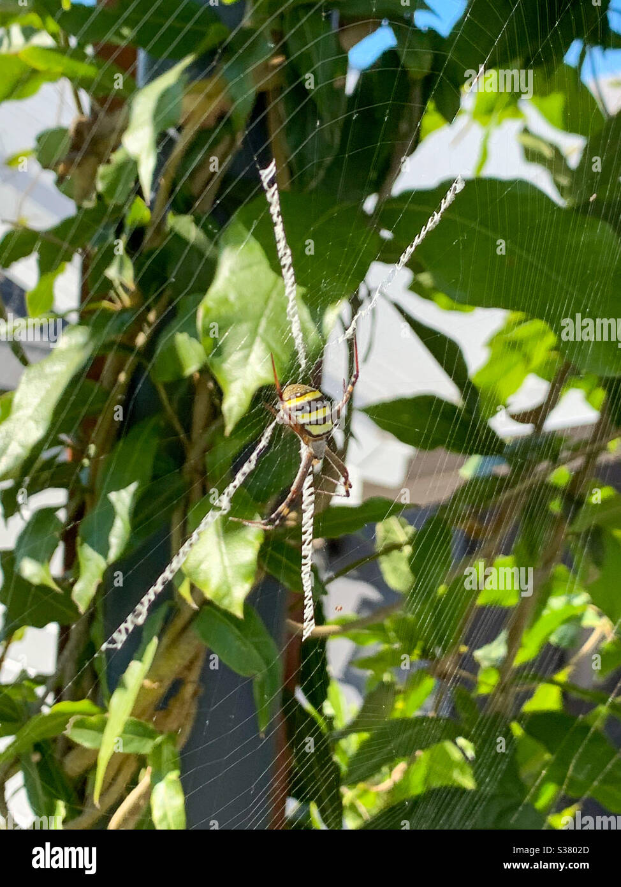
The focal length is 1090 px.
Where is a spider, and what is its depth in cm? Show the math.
Location: (310, 431)
Opposite edges: (273, 529), (354, 335)
Apparent span = √((354 − 273)² + (529 − 335)²) = 210 px
Actual span ≈ 4.0 cm
Distance from the camera = focal length × actual span ÷ apparent span = 1090 × 4.0 ÷ 210 = 20.8 cm
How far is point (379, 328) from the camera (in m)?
0.216
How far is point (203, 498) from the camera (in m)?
0.211
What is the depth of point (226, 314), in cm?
18.9
